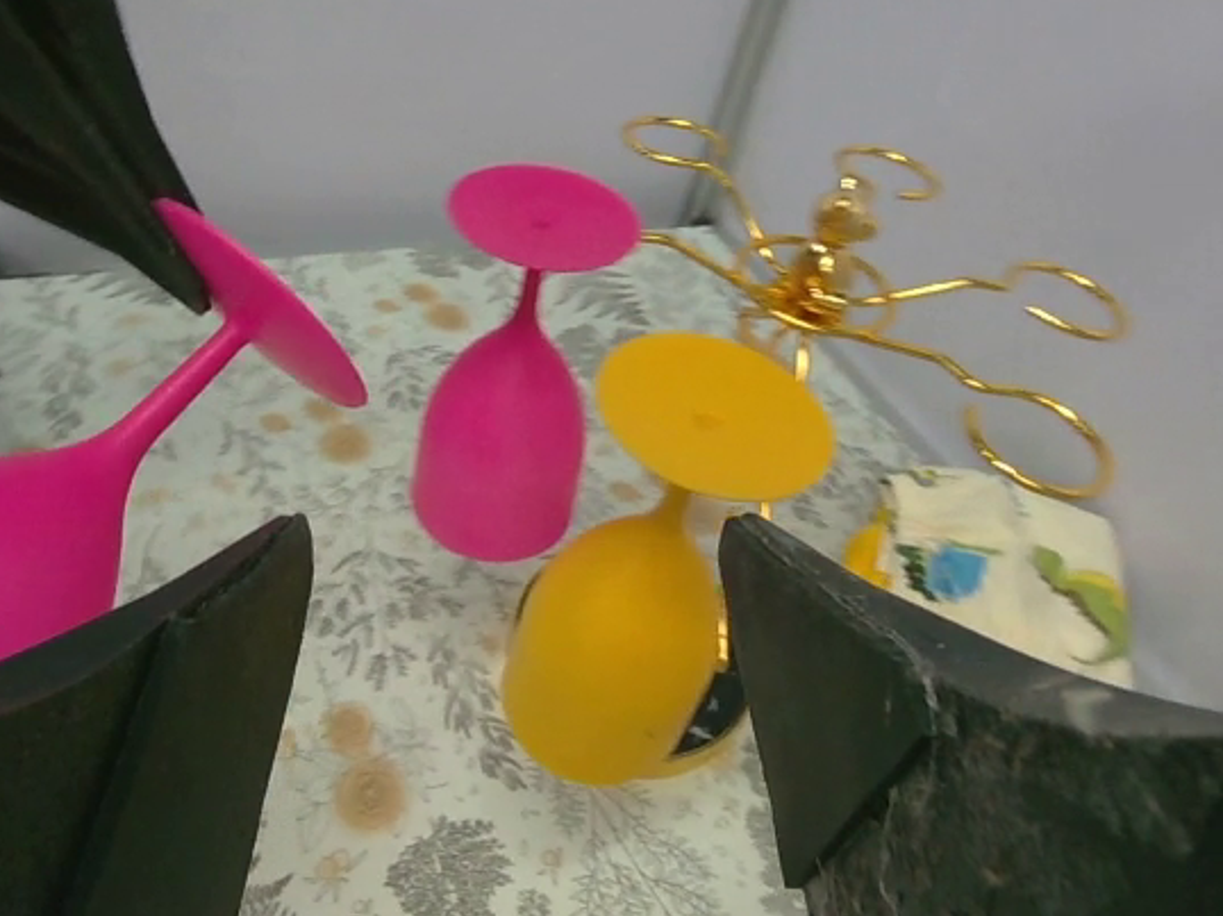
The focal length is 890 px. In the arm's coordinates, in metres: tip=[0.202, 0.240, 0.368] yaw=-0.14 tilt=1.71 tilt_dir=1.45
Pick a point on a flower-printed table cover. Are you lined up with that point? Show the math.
Flower-printed table cover: at (419, 837)
Spot straight below the gripper: below the picture
Gap right in the picture ~ 0.006 m
Gap up in the picture ~ 0.099 m
Picture right, in the arm's axes = (cos(yaw), sin(yaw)) = (cos(-0.14), sin(-0.14)) = (0.990, -0.140)
Picture up, in the arm's axes = (-sin(yaw), cos(yaw)) = (0.140, 0.990)
Move = gap right * picture right + gap up * picture up = 0.006 * (0.990, -0.140) + 0.099 * (0.140, 0.990) = (0.020, 0.097) m
Goal = tip + move = (0.202, 0.240) + (0.020, 0.097) = (0.222, 0.337) m
Length of the move = sqrt(0.020**2 + 0.097**2) = 0.099 m
Lined up (within 0.02 m)? 0.099 >= 0.02, so no
